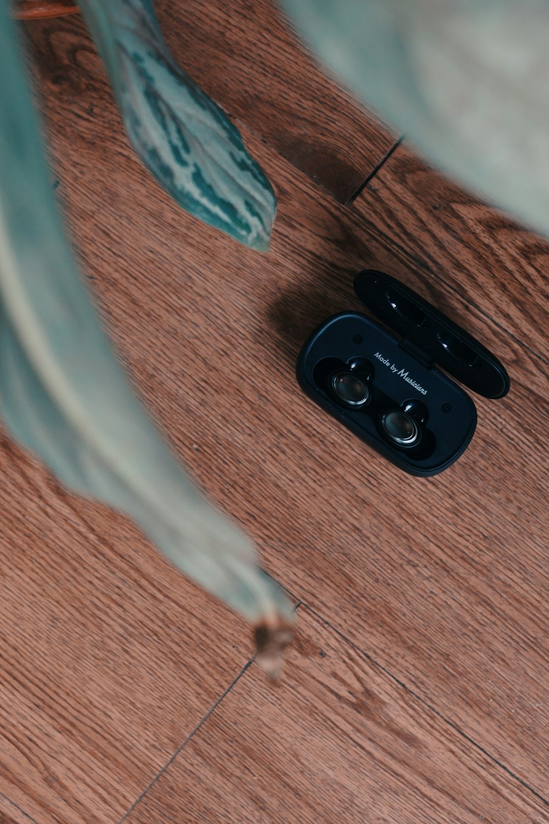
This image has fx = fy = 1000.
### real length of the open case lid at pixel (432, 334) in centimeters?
7.7

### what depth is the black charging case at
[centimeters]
42.1

